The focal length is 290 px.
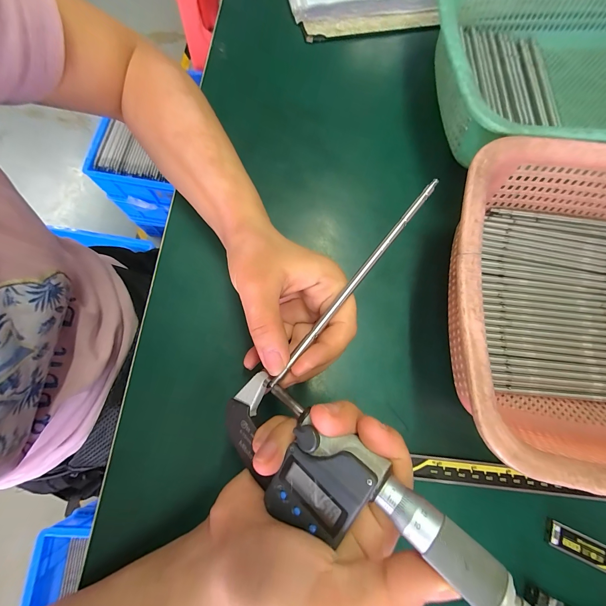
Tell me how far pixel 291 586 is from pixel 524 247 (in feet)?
0.92

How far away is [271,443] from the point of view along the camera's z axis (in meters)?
0.14

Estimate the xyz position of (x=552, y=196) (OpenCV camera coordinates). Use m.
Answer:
(0.204, -0.087, 0.234)

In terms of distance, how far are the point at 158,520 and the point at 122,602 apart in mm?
56

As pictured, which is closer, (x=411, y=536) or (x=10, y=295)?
(x=411, y=536)

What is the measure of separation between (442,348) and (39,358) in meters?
0.31

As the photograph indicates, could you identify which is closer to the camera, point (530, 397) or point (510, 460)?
point (510, 460)

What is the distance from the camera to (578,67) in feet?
1.02

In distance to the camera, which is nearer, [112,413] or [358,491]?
[358,491]

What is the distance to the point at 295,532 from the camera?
0.13 m

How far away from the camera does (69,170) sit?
110.0 cm

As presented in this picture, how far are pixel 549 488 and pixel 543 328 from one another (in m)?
0.12

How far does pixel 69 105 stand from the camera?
0.22 metres

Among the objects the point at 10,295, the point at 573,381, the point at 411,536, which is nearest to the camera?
the point at 411,536

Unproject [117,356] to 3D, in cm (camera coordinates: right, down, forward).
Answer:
(-20.0, 5.8, 30.7)

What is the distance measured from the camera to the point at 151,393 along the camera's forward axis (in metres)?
0.23

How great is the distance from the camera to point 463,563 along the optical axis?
0.10 metres

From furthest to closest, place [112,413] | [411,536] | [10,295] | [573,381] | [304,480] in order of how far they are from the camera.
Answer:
[112,413] → [573,381] → [10,295] → [304,480] → [411,536]

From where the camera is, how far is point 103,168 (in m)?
0.74

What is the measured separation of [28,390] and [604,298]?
453mm

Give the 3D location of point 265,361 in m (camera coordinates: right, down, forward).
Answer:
(-0.021, 0.034, 0.165)

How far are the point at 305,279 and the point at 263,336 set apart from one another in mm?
44

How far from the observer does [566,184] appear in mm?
222
